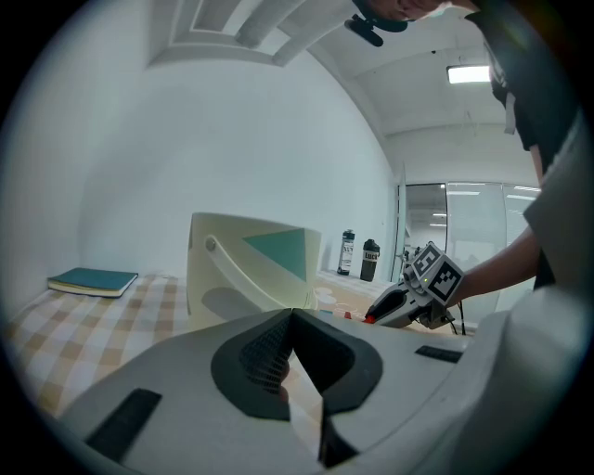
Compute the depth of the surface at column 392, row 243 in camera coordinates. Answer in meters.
2.277m.
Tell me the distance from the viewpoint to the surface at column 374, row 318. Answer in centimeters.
25.4cm.
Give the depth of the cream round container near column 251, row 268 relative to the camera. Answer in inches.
4.4in.
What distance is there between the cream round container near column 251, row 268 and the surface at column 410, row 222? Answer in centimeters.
372.6cm.
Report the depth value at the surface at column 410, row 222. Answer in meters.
2.697m.
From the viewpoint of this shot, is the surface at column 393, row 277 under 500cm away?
Yes.
